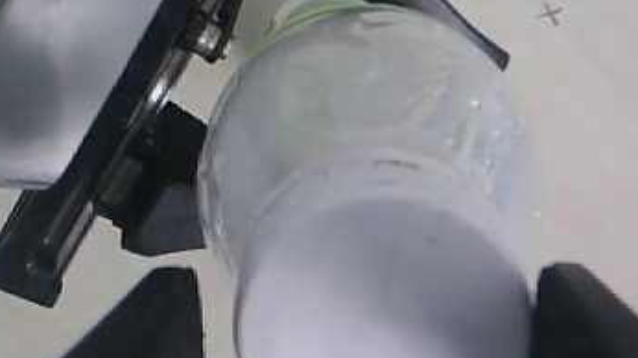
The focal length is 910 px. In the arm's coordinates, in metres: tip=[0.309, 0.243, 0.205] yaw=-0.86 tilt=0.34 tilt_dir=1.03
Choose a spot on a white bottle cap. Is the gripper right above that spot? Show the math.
White bottle cap: pixel (386, 301)
Going straight down, the gripper lands at: (373, 336)
Offset right in the picture: about 0.002 m
Offset up in the picture: about 0.005 m
Picture right, in the arm's axes = (cos(yaw), sin(yaw)) = (cos(-0.86), sin(-0.86)) = (0.652, -0.758)
Picture up, in the arm's axes = (-sin(yaw), cos(yaw)) = (0.758, 0.652)
Move = offset right * picture right + offset up * picture up = 0.002 * (0.652, -0.758) + 0.005 * (0.758, 0.652) = (0.005, 0.002) m
Target = tip + move = (0.309, 0.243) + (0.005, 0.002) = (0.314, 0.245) m
Distance to move = sqrt(0.005^2 + 0.002^2) = 0.005 m
Lined up (within 0.02 m)? 0.005 < 0.02, so yes
